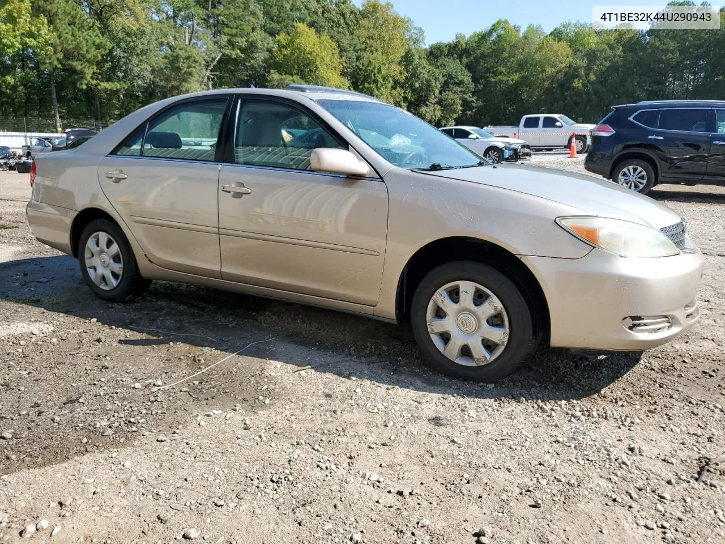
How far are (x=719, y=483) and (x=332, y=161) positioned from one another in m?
2.48

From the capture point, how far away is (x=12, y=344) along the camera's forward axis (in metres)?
4.15

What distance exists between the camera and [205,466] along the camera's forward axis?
8.77 feet

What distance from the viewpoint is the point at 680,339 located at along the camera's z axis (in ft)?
14.1

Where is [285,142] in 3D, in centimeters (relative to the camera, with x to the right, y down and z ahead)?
(-52, -87, 416)

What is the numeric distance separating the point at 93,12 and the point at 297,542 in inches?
2480

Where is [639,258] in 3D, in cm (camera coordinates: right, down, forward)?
(143, -7, 321)

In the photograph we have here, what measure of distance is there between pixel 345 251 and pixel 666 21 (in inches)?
2631

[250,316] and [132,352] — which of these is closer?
[132,352]

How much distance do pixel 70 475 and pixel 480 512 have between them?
1682 millimetres

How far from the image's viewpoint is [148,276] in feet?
15.9

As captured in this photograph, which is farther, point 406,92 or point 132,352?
point 406,92

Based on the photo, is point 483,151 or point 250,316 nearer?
point 250,316

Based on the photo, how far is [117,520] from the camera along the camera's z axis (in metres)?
2.29

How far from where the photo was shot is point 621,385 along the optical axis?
358cm

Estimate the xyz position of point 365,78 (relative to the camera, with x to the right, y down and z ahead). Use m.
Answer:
(0.27, -20.27, 65.25)

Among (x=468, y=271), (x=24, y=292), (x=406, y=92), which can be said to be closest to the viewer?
(x=468, y=271)

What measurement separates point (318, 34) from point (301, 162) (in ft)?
227

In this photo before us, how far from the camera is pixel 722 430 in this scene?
3.02 meters

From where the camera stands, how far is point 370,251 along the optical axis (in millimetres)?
3723

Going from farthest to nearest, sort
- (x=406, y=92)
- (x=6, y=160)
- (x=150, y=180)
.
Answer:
(x=406, y=92) → (x=6, y=160) → (x=150, y=180)

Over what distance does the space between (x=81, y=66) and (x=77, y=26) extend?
3.35m

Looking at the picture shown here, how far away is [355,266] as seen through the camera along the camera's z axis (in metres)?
3.79
